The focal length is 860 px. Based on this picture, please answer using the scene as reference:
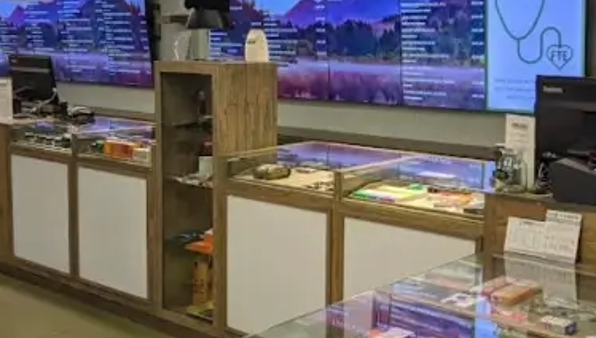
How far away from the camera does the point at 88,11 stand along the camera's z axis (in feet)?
28.3

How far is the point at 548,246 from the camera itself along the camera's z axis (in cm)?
311

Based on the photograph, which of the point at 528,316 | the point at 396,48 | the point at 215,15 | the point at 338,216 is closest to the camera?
the point at 528,316

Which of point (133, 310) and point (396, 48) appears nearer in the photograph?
point (133, 310)

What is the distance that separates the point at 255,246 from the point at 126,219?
1146 millimetres

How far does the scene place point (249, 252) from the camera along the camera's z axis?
15.4 ft

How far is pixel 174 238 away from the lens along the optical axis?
5241 millimetres

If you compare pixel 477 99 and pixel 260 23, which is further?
pixel 260 23

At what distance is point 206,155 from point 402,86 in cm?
209

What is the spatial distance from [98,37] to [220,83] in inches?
169

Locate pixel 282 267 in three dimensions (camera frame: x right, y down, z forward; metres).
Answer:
(-0.08, 0.51, 4.53)

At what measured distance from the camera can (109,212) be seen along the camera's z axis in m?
5.53

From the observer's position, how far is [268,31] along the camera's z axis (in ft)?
24.4

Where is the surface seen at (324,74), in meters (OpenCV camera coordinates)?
(0.22, -0.79, 7.16)

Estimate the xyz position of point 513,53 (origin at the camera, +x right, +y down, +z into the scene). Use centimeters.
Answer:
(151, -81, 600)

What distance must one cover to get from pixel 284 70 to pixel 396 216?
358 centimetres

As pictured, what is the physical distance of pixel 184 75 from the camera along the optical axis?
5.17 meters

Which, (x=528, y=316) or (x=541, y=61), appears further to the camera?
(x=541, y=61)

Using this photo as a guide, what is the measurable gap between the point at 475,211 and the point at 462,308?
1220 mm

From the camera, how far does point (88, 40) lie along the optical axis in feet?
28.7

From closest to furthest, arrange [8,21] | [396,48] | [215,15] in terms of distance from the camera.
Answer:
[215,15], [396,48], [8,21]

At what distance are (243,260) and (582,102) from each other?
2.15 m

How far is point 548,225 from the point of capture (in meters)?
3.12
